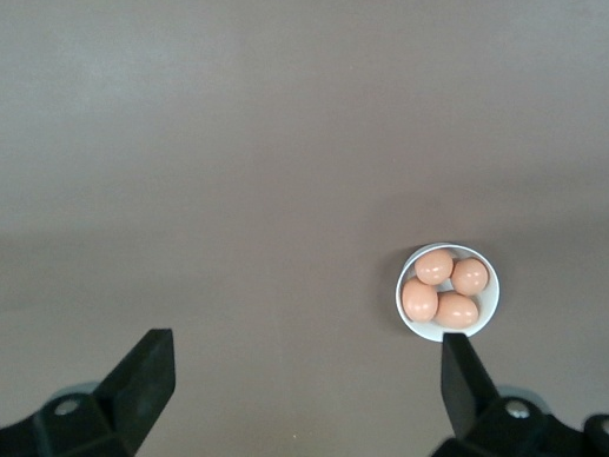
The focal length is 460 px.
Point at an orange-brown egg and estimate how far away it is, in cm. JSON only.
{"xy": [458, 310], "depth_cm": 52.0}
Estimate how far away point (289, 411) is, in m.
0.60
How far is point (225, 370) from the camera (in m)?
0.59
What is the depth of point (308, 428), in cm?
60.1
